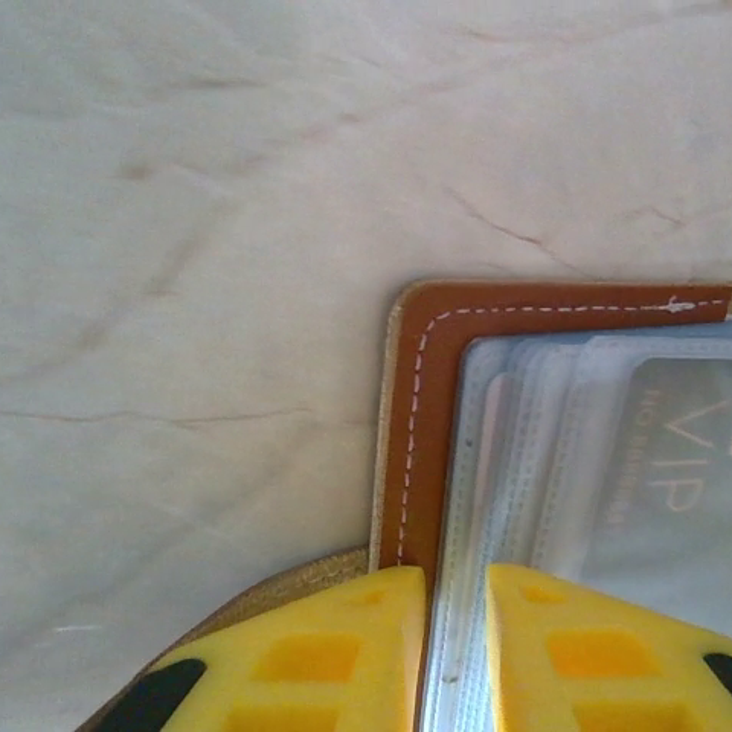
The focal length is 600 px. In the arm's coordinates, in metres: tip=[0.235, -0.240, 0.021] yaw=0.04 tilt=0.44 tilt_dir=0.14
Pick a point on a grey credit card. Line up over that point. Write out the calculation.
Grey credit card: at (712, 488)
Spot straight below the gripper: (449, 594)
Gap right in the picture ≈ 0.044 m
Gap up in the picture ≈ 0.012 m
Picture right, in the arm's axes = (cos(yaw), sin(yaw)) = (cos(0.04), sin(0.04)) = (0.999, 0.040)
Picture up, in the arm's axes = (-sin(yaw), cos(yaw)) = (-0.040, 0.999)
Move = gap right × picture right + gap up × picture up = 0.044 × (0.999, 0.040) + 0.012 × (-0.040, 0.999) = (0.043, 0.014) m
Target = tip + move = (0.235, -0.240) + (0.043, 0.014) = (0.278, -0.226) m
Distance to move = √(0.043² + 0.014²) = 0.045 m
Lined up already (within 0.02 m)? 0.045 ≥ 0.02, so no
